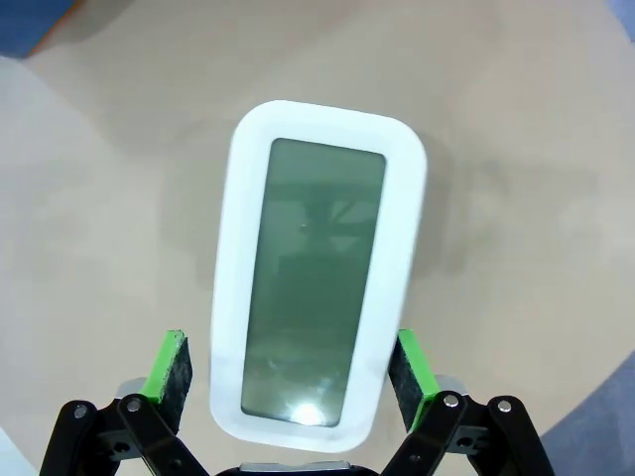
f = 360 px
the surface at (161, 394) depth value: 4 in
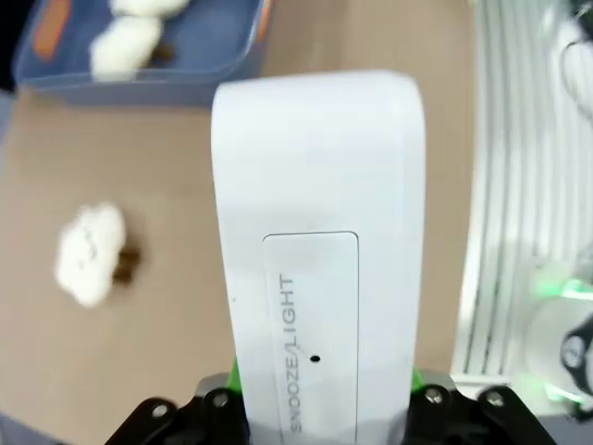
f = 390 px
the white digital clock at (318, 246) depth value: 3 in
